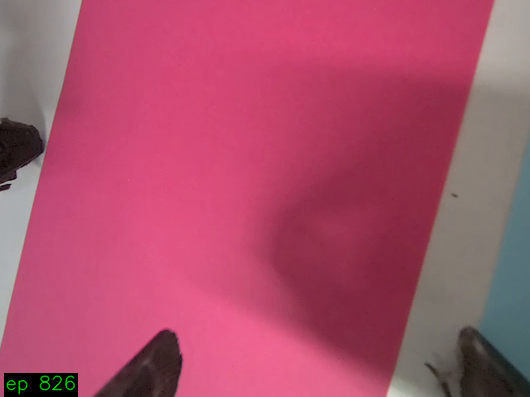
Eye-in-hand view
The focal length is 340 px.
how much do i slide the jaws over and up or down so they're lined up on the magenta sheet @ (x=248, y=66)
left by 0.033 m, up by 0.056 m
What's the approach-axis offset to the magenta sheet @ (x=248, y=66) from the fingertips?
~0.077 m
